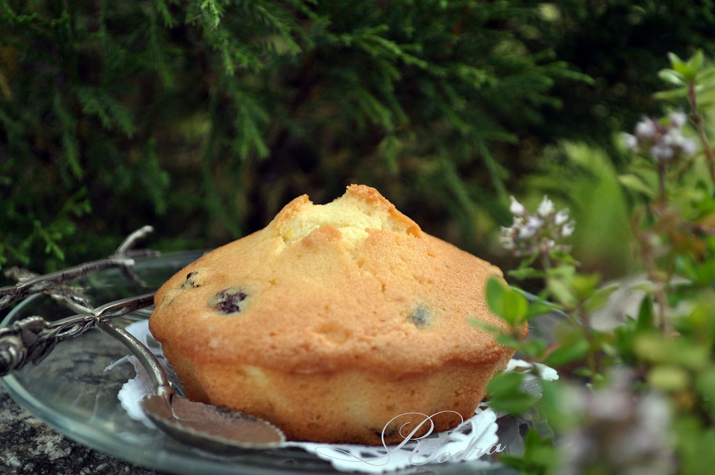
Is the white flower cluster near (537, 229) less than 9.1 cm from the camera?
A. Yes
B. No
B.

